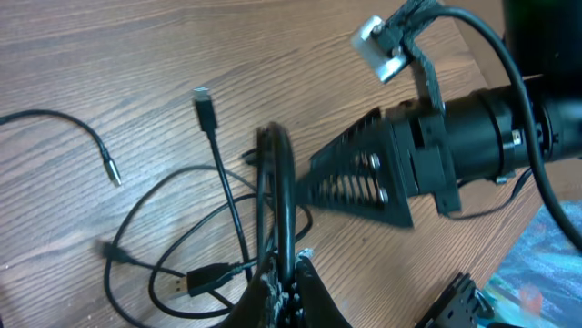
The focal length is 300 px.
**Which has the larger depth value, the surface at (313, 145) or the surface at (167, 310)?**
the surface at (313, 145)

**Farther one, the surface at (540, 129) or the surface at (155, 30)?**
The surface at (155, 30), by depth.

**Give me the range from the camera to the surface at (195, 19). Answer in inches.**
The surface at (195, 19) sits about 16.5 inches away.

